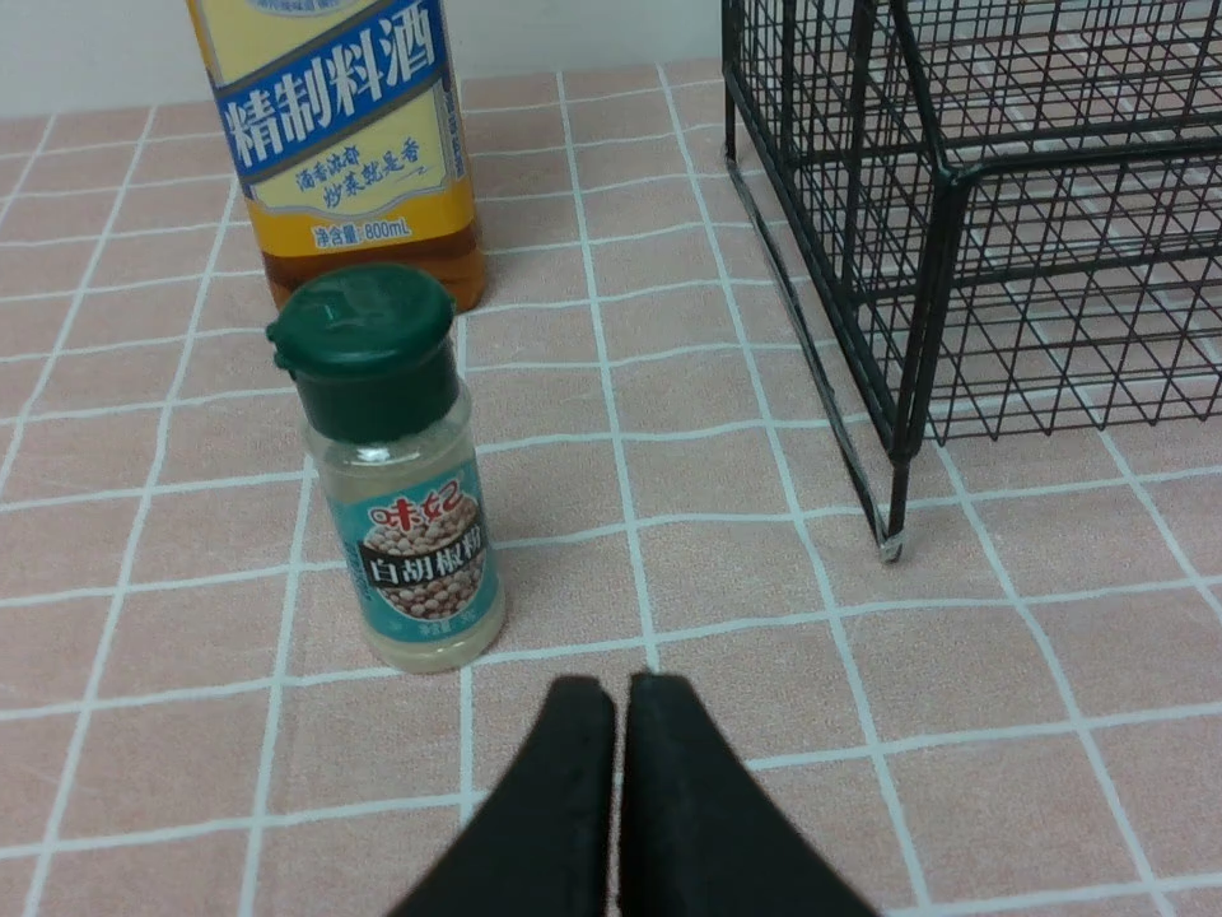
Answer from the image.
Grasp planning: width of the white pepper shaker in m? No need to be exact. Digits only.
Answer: 0.04
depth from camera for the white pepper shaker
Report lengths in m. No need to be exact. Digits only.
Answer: 0.25
